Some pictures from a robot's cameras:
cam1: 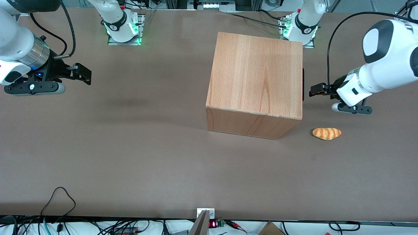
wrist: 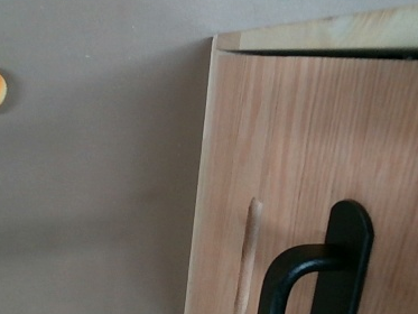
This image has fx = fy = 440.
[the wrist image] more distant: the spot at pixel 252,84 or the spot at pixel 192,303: spot at pixel 192,303
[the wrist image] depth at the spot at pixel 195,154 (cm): 43
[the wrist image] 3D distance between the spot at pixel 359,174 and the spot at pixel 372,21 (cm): 6
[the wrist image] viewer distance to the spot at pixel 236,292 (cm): 32
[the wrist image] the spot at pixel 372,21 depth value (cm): 17
